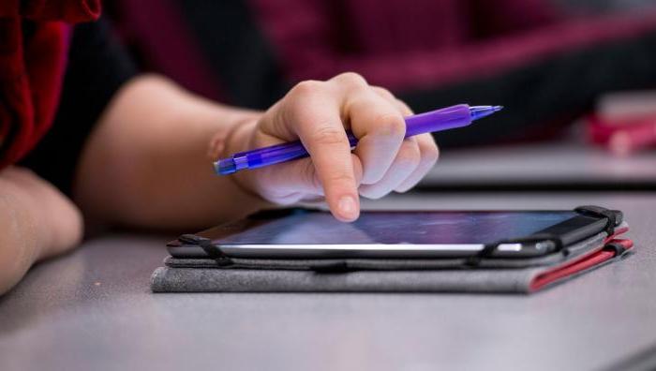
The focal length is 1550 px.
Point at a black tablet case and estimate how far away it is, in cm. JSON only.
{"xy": [391, 271], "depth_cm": 67.1}
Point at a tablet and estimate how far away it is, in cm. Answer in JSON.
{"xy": [389, 235], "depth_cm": 70.2}
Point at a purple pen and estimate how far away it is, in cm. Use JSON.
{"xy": [413, 129], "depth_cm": 72.7}
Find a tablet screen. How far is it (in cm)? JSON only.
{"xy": [399, 228], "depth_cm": 72.1}
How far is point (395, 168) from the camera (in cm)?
73.7
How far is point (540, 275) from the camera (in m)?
0.66
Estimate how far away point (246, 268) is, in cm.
69.4
